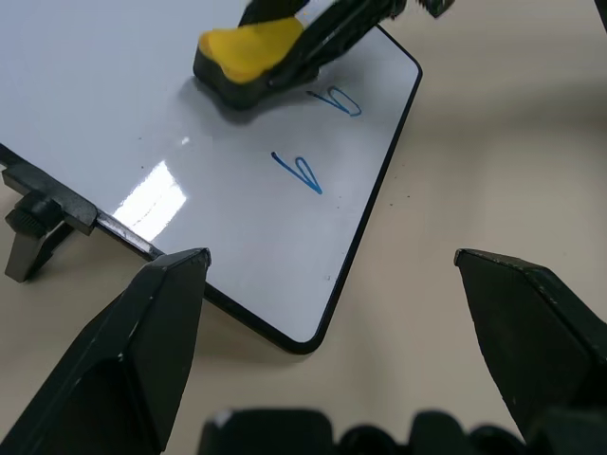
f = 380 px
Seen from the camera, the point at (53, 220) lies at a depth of 131 mm.
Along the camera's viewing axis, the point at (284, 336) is 161 mm out.
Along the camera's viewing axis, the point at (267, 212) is 183 mm out.
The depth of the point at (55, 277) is 210 mm.
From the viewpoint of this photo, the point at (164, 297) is 72 mm away.
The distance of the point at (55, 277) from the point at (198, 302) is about 159 mm.
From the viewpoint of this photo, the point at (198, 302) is 98 mm away.
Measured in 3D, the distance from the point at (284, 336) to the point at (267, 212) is 59 mm.
